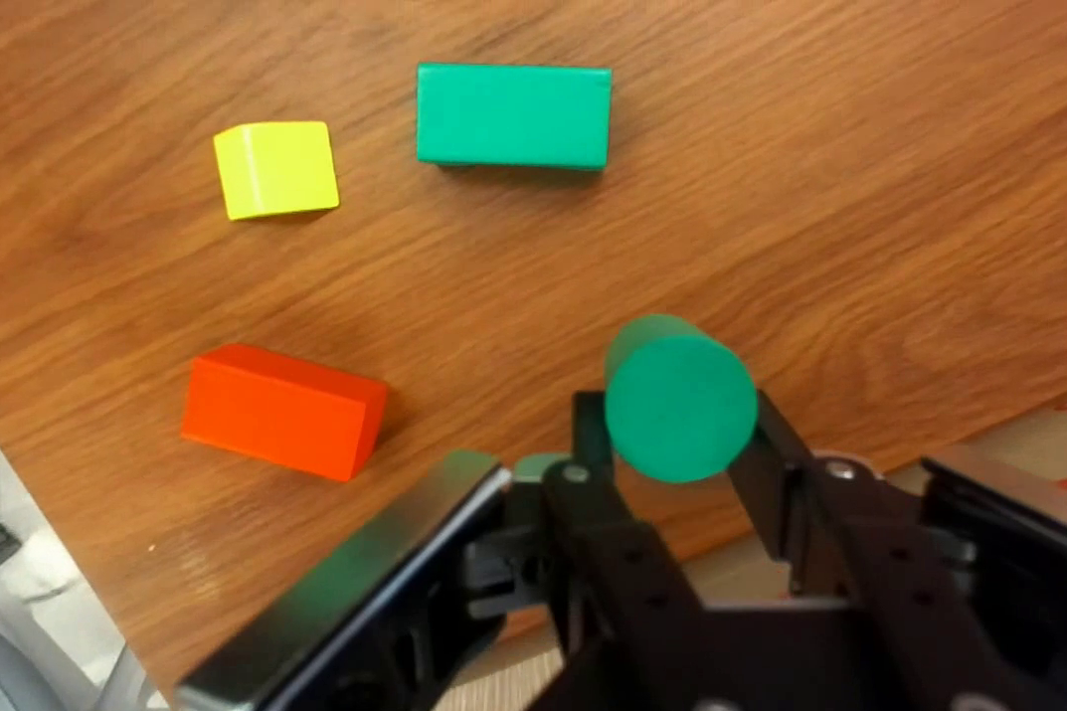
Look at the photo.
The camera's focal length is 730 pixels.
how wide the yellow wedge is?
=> It measures about 3.9 cm.
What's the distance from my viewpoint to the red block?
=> About 24.3 cm.
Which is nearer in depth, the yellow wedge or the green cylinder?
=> The nearer one is the green cylinder.
